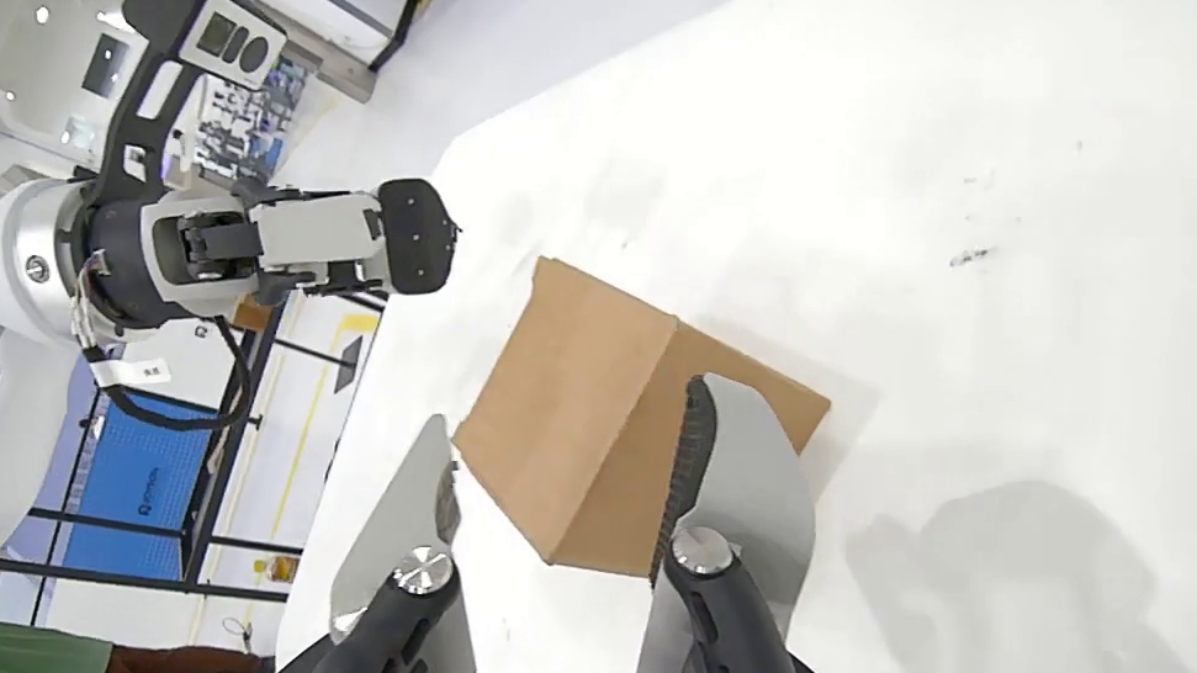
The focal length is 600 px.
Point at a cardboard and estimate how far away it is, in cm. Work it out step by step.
Pixel: (567, 435)
Endpoints: (568, 565), (688, 326)
Apparent size = sqrt((688 - 568)**2 + (565 - 326)**2) = 267 px
Actual size ~ 7.7 cm
Depth = focal length * actual size / apparent size = 600 * 7.7 / 267 = 17.3 cm
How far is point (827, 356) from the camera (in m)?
0.210
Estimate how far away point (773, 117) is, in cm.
26.1
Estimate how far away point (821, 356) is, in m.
0.213
